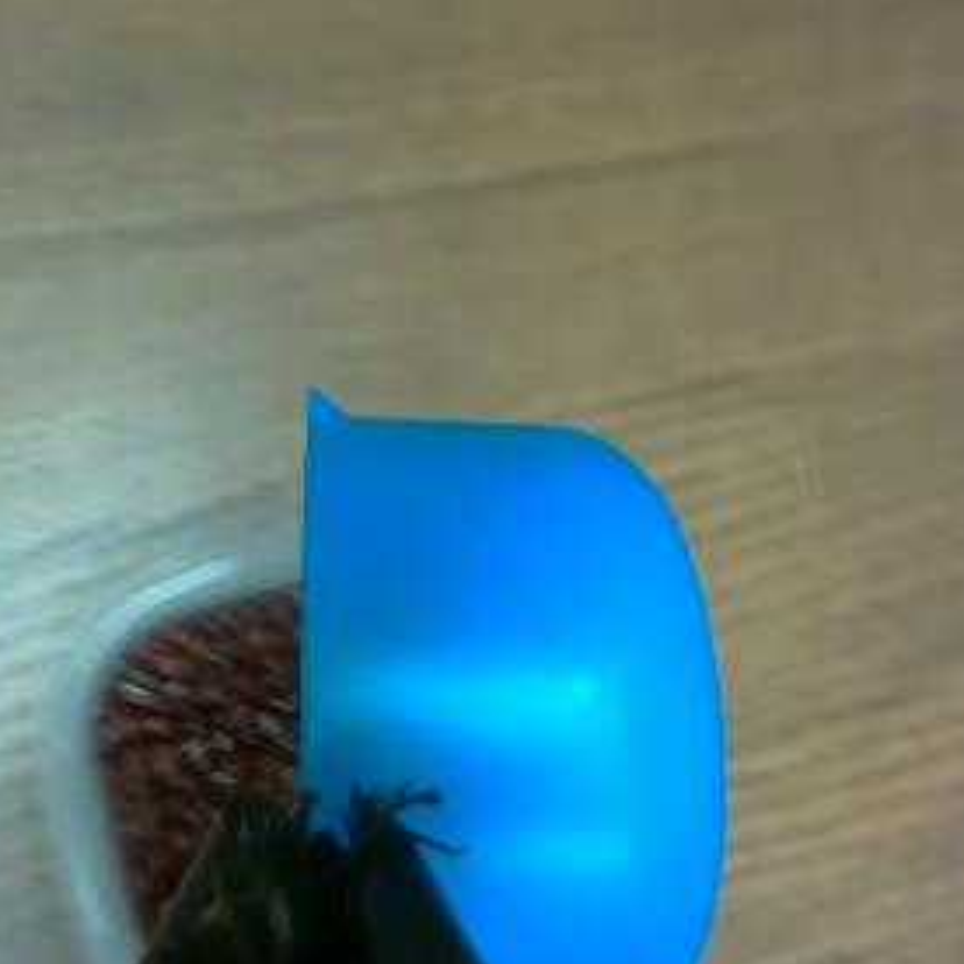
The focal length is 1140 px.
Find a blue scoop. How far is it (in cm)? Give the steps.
Pixel: (508, 640)
Edge pixels: (301, 719), (720, 726)
Apparent size = sqrt((720 - 301)**2 + (726 - 719)**2) = 419 px
Physical size ~ 4.3 cm
Distance from the camera = focal length * physical size / apparent size = 1140 * 4.3 / 419 = 11.7 cm
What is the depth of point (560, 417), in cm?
37.4
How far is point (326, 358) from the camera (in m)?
0.361
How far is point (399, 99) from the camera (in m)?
0.387
